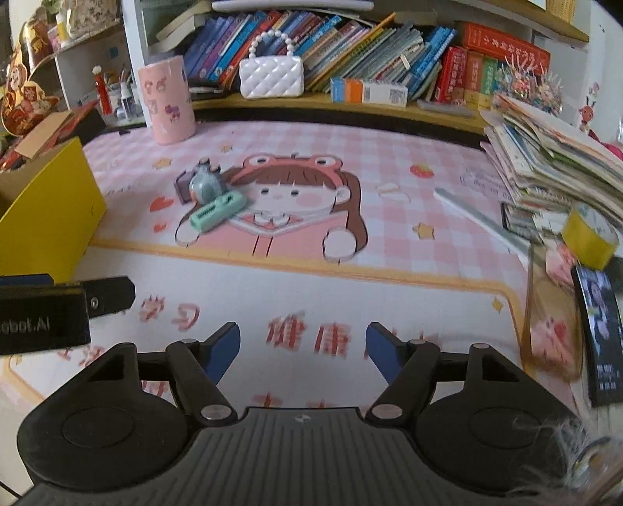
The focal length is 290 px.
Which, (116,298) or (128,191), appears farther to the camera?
(128,191)

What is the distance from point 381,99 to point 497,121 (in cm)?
26.5

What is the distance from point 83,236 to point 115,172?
19.7 cm

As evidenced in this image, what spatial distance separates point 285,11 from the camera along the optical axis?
1.419 feet

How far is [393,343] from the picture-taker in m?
0.101

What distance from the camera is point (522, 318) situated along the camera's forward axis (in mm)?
214

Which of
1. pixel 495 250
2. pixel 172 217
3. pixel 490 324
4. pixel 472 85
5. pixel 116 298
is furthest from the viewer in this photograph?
pixel 472 85

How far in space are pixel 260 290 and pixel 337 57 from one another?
0.494 meters

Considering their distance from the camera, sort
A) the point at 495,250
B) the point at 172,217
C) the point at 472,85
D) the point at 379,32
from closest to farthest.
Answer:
the point at 495,250 < the point at 172,217 < the point at 379,32 < the point at 472,85

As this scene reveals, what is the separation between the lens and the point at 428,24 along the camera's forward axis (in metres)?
0.416

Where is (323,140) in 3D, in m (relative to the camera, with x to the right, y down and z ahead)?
(0.037, -0.198, 0.458)

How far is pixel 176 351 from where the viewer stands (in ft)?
0.276

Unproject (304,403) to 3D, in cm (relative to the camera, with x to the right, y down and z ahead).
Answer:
(0.2, 9.9, 18.3)

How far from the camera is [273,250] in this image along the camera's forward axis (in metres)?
0.284

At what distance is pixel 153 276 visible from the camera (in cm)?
26.3

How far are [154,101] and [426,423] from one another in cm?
56.7

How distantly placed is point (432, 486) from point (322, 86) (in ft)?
2.089

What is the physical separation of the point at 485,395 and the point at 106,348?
0.268 metres

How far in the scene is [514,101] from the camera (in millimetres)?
328

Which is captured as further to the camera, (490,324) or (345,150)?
(345,150)

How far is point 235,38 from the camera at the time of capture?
0.483 meters

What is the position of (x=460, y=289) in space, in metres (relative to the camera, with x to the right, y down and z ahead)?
(0.150, 0.029, 0.243)

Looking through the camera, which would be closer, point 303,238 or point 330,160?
point 303,238
